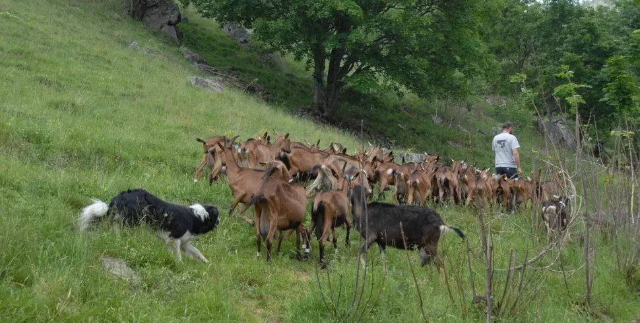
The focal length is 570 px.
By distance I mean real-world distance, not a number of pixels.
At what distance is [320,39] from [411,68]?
13.6ft

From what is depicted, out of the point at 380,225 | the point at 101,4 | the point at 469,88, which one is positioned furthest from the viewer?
the point at 101,4

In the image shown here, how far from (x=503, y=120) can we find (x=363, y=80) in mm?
16853

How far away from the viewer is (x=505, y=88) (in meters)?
36.4

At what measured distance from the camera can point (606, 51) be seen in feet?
98.5

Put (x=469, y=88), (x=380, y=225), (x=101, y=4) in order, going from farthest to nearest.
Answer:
(x=101, y=4) > (x=469, y=88) > (x=380, y=225)

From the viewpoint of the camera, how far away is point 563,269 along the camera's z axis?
5.98 m

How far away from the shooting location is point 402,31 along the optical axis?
22.4 metres

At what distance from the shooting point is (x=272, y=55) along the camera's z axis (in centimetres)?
3412

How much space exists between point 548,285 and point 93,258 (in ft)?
17.7

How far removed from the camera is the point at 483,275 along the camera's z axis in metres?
7.11

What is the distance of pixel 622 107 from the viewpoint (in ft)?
26.6

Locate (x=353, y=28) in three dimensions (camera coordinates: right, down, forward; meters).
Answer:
(1.42, -5.65, 24.33)

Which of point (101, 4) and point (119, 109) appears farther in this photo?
point (101, 4)

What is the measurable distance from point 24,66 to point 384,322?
1521 cm

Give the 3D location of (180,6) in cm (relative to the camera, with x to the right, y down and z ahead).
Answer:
(-942, -1044, 3862)

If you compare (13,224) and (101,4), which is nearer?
(13,224)

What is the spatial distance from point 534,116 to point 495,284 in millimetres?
25246

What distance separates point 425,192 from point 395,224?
4470 millimetres

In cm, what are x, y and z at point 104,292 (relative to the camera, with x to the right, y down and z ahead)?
(-192, 117, 510)

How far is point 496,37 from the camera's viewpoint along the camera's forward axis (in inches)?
1522

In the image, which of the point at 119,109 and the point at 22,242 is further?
the point at 119,109

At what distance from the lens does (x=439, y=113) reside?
34312 mm
